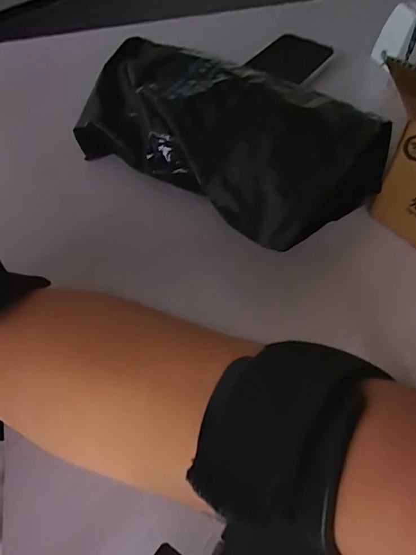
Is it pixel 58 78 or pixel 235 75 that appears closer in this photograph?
pixel 235 75

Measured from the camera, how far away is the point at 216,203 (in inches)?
11.48

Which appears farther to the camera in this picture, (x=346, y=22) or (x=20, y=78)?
(x=20, y=78)

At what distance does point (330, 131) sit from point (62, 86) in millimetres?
478

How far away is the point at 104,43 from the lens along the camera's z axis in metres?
0.550

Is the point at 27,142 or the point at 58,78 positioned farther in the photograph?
the point at 58,78

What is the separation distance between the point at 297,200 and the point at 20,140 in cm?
31.4

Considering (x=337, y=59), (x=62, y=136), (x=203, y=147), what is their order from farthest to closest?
1. (x=337, y=59)
2. (x=62, y=136)
3. (x=203, y=147)

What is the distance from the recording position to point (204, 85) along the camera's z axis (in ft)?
1.096

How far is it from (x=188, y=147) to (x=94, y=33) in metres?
0.331

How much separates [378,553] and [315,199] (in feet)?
0.771

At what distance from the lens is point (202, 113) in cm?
32.4

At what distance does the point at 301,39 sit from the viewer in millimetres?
482

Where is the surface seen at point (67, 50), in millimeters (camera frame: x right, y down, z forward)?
(-178, -288, 525)

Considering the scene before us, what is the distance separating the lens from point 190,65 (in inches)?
13.69

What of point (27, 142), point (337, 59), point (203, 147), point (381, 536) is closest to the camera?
point (381, 536)

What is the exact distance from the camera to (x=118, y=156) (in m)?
0.381

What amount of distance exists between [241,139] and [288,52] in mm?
250

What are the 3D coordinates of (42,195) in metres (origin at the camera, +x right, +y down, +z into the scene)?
(-0.199, -0.098, 0.497)

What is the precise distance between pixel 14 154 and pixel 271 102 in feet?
0.958

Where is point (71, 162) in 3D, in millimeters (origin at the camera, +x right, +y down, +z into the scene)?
(-142, -120, 430)

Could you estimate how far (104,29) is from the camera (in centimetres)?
52.5

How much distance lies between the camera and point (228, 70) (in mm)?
340
